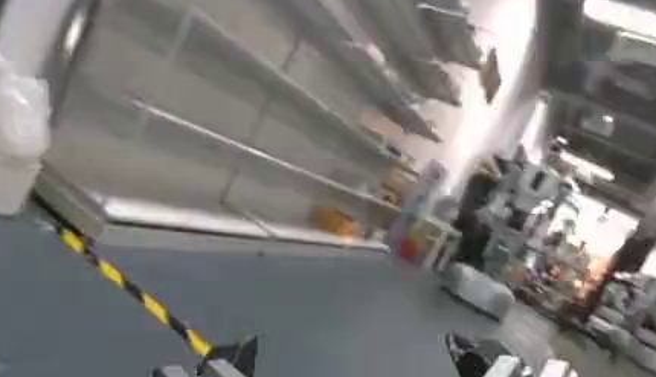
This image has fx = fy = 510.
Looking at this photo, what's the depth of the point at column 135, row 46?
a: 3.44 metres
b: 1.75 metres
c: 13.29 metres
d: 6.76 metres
b
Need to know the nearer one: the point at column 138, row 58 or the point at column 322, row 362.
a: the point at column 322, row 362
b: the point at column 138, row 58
a
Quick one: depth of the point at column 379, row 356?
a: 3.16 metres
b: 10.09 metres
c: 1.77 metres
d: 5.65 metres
c
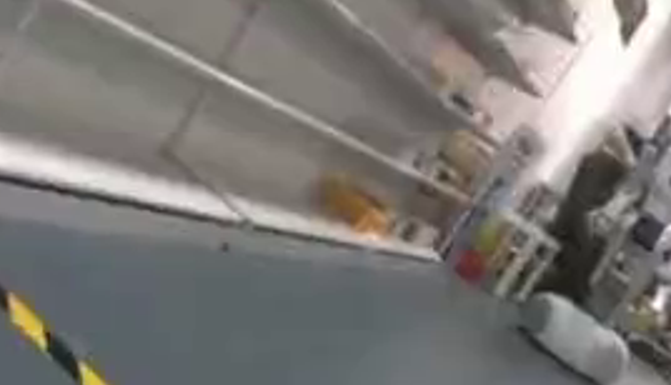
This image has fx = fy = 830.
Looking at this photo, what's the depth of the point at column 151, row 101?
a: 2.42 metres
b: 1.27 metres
a
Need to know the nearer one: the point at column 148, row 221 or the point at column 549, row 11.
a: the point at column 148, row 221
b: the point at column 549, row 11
a
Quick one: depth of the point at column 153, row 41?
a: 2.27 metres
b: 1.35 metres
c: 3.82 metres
a
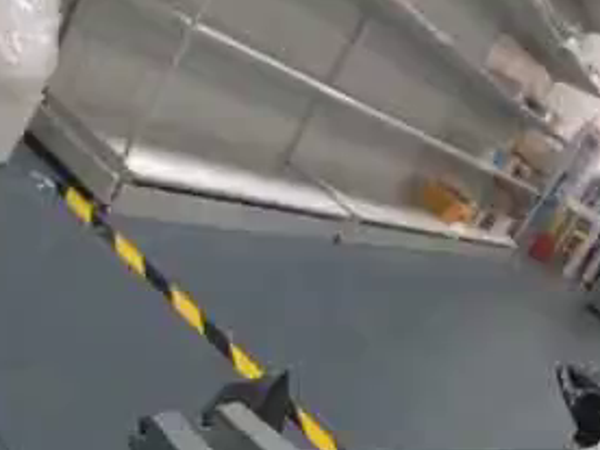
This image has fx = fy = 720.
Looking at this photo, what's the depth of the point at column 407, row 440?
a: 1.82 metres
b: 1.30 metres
b
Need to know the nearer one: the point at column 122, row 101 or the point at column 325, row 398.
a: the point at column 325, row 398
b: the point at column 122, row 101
a
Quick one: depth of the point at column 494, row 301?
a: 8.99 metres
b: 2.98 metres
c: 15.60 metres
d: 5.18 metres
b
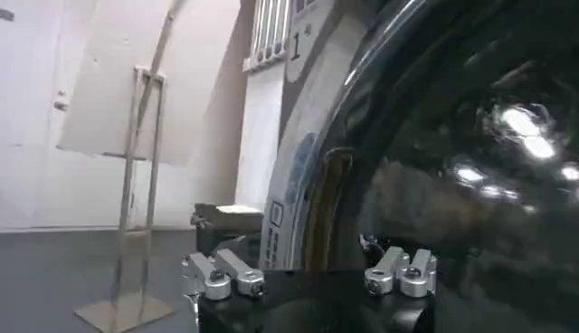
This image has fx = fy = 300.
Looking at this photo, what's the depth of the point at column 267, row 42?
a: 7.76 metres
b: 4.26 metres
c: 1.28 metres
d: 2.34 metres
d
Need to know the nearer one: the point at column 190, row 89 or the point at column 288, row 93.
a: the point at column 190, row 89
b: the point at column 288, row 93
b
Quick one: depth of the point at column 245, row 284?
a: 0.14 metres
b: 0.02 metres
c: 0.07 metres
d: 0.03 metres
a
